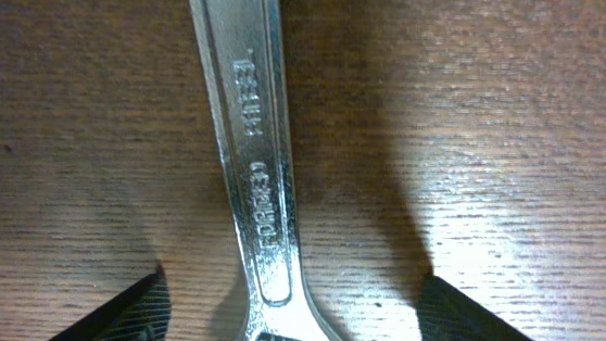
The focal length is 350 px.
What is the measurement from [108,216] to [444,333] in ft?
0.282

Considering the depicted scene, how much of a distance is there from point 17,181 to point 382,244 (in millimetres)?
94

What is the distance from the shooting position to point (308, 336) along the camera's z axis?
95 mm

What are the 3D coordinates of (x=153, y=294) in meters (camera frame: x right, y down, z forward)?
(-0.036, 0.030, 0.085)

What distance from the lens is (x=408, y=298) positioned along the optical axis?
9.9cm

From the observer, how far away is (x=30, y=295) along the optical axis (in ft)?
0.318

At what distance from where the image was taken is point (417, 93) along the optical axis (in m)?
0.080

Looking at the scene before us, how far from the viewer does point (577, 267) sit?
9.6 centimetres

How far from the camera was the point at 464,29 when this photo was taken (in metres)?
0.075

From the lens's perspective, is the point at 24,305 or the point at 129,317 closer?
the point at 129,317

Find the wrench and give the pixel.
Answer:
[257, 189]

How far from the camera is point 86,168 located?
8.4cm

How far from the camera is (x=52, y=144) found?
0.082m

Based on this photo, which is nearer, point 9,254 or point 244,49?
point 244,49

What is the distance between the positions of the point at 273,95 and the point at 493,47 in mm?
49

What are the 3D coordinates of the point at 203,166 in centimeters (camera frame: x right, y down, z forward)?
(-2.4, -0.1, 8.4)
